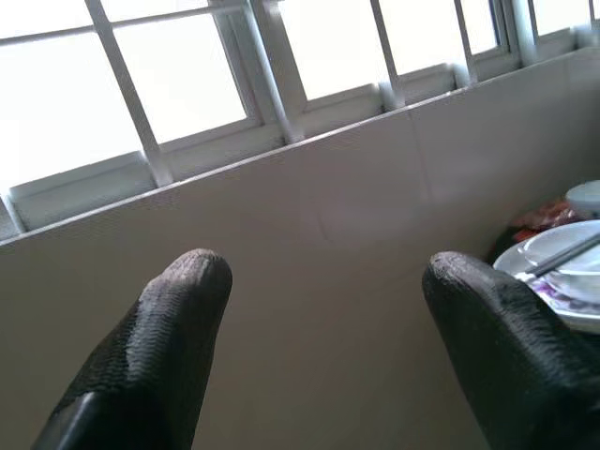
1. Check if pixel (x=322, y=143) is closer to camera than pixel (x=480, y=85). Reply YES or NO.
YES.
2. Is it the case that pixel (x=236, y=110) lies farther from the camera than pixel (x=544, y=282)? Reply YES or NO.
YES.
3. How far away from the viewer does pixel (x=92, y=41) sit?
Close to 42.1 centimeters.
4. distance from camera to pixel (x=258, y=117)?
It's 51.6 centimeters away.
5. From the camera's point of view, is pixel (x=369, y=104) more than 42 centimeters away? Reply YES or NO.
YES.
6. What distance is there between pixel (x=322, y=143) and pixel (x=92, y=41)?
I'd say 28.2 centimeters.
7. how far between pixel (x=480, y=85) and pixel (x=369, y=104)
About 17.1 centimeters, straight-line.
